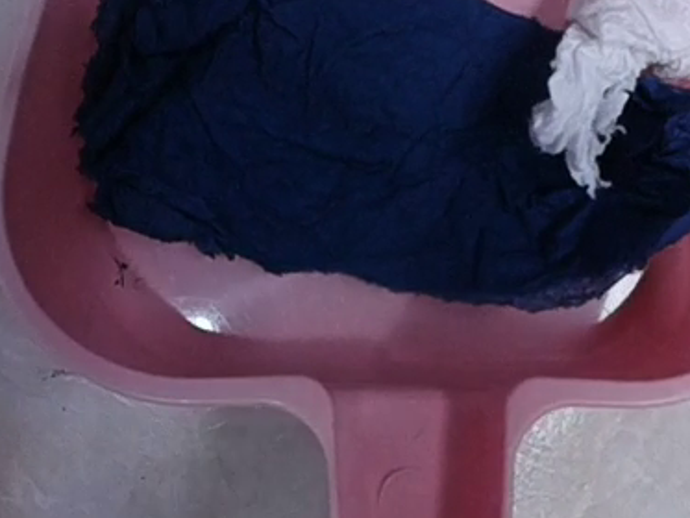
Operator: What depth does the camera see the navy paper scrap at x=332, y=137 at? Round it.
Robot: 4 inches
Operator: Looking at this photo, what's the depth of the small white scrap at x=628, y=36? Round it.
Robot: 4 inches
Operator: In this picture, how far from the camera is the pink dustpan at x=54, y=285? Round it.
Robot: 4 inches
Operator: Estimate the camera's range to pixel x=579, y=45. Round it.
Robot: 4 inches
